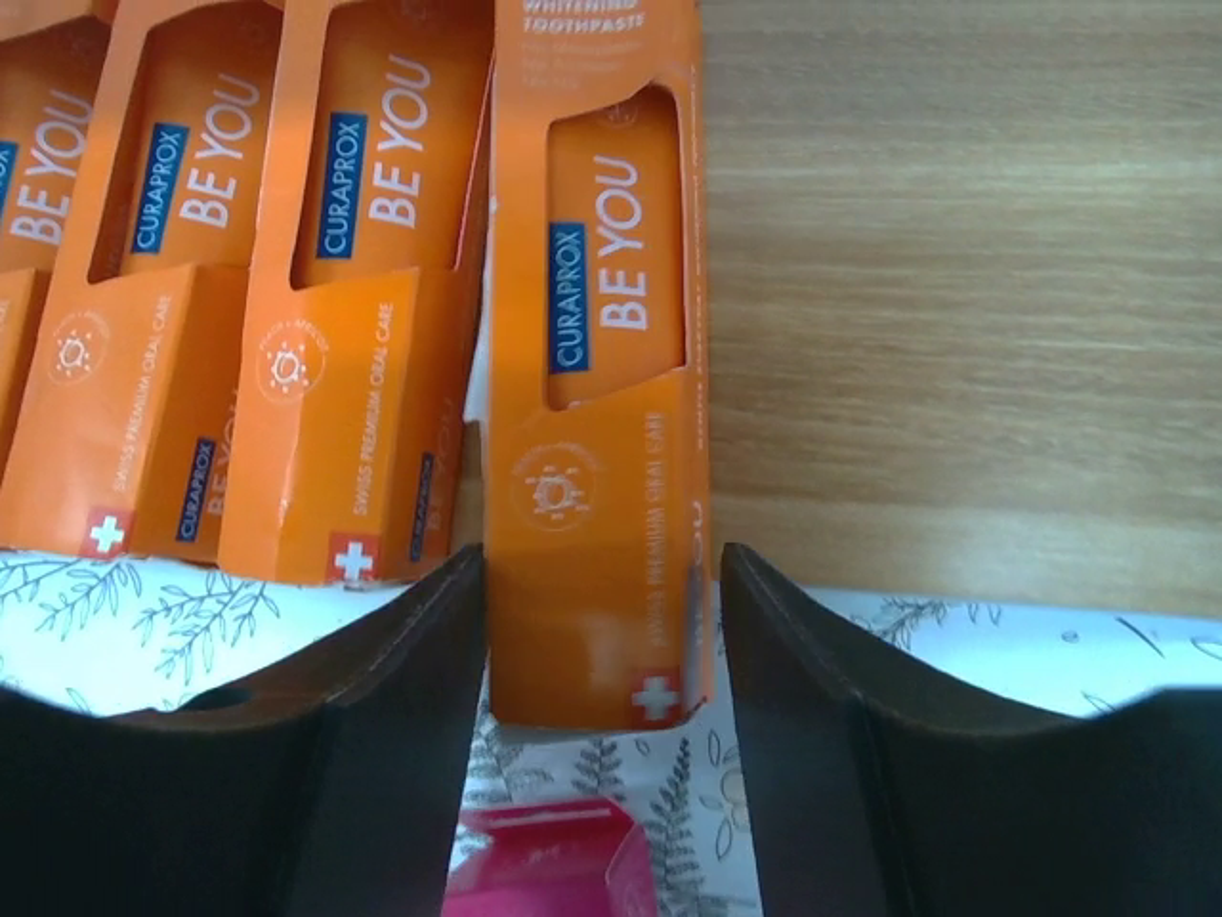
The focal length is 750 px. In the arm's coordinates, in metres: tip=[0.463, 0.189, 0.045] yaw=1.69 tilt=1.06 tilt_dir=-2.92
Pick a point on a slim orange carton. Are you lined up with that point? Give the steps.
Slim orange carton: pixel (52, 42)
Spot straight below the gripper: (604, 563)
Offset right in the image ≈ -0.129 m
Offset up in the image ≈ 0.122 m
Image right, in the arm's axes = (cos(yaw), sin(yaw)) = (cos(1.69), sin(1.69)) = (-0.119, 0.993)
Image up, in the arm's axes = (-sin(yaw), cos(yaw)) = (-0.993, -0.119)
Move = offset right · image right + offset up · image up = -0.129 · (-0.119, 0.993) + 0.122 · (-0.993, -0.119) = (-0.106, -0.143) m
Goal = tip + move = (0.463, 0.189) + (-0.106, -0.143) = (0.357, 0.046) m
Distance to move = √((-0.106)² + (-0.143)²) = 0.178 m
Lined up (within 0.02 m)? 0.178 ≥ 0.02, so no
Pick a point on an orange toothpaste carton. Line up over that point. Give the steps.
Orange toothpaste carton: pixel (125, 428)
Spot straight below the gripper: (604, 563)
Offset right in the image ≈ -0.095 m
Offset up in the image ≈ 0.026 m
Image right, in the arm's axes = (cos(yaw), sin(yaw)) = (cos(1.69), sin(1.69)) = (-0.119, 0.993)
Image up, in the arm's axes = (-sin(yaw), cos(yaw)) = (-0.993, -0.119)
Move = offset right · image right + offset up · image up = -0.095 · (-0.119, 0.993) + 0.026 · (-0.993, -0.119) = (-0.015, -0.097) m
Goal = tip + move = (0.463, 0.189) + (-0.015, -0.097) = (0.448, 0.092) m
Distance to move = √((-0.015)² + (-0.097)²) = 0.098 m
Lined up before moving (within 0.02 m)? 0.098 ≥ 0.02, so no
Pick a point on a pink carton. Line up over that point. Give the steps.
Pink carton: pixel (569, 858)
Spot straight below the gripper: (604, 563)
Offset right in the image ≈ -0.008 m
Offset up in the image ≈ -0.056 m
Image right, in the arm's axes = (cos(yaw), sin(yaw)) = (cos(1.69), sin(1.69)) = (-0.119, 0.993)
Image up, in the arm's axes = (-sin(yaw), cos(yaw)) = (-0.993, -0.119)
Move = offset right · image right + offset up · image up = -0.008 · (-0.119, 0.993) + (-0.056) · (-0.993, -0.119) = (0.057, -0.001) m
Goal = tip + move = (0.463, 0.189) + (0.057, -0.001) = (0.520, 0.188) m
Distance to move = √(0.057² + (-0.001)²) = 0.057 m
Lined up before moving (within 0.02 m)? 0.057 ≥ 0.02, so no
